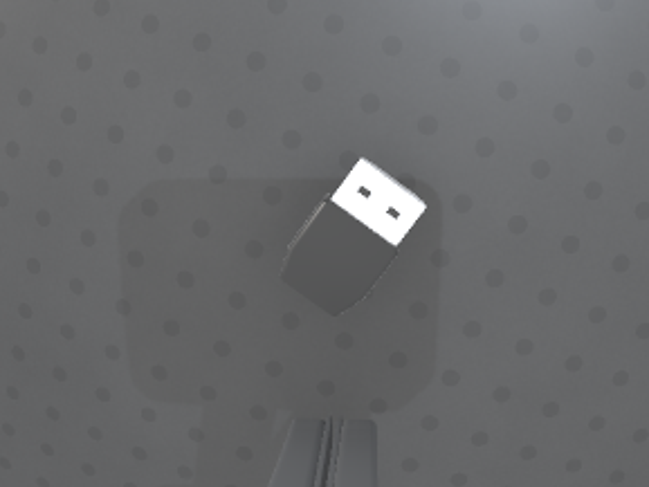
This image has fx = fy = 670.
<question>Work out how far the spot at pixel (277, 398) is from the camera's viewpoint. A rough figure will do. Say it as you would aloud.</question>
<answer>thirteen centimetres</answer>
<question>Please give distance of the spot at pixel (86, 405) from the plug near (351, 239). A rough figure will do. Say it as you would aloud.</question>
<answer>seven centimetres</answer>
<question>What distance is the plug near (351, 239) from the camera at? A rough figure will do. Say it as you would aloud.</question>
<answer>twelve centimetres</answer>
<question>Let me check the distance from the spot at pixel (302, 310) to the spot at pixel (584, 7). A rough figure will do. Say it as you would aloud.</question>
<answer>eight centimetres</answer>
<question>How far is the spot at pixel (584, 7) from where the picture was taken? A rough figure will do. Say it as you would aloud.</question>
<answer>eleven centimetres</answer>
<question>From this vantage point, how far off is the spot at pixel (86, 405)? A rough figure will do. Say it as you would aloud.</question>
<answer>fourteen centimetres</answer>
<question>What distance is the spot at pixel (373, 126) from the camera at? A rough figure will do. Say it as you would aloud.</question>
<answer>twelve centimetres</answer>
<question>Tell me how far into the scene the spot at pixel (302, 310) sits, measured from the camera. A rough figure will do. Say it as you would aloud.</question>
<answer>thirteen centimetres</answer>
